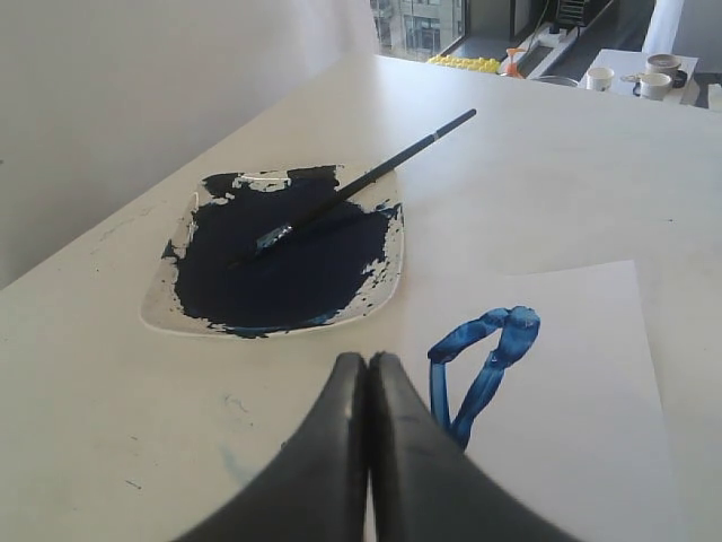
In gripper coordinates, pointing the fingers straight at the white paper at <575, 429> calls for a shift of 142mm to the right and 172mm down.
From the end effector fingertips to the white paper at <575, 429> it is 302mm.
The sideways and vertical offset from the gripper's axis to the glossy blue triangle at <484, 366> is 93mm to the right and 161mm down.
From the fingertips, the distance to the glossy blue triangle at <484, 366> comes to 321mm.
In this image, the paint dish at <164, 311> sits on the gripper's left.
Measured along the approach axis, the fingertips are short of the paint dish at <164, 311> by 332mm.
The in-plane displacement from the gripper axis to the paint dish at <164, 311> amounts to 171mm to the left and 151mm down.
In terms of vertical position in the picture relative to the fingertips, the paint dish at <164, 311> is further up.
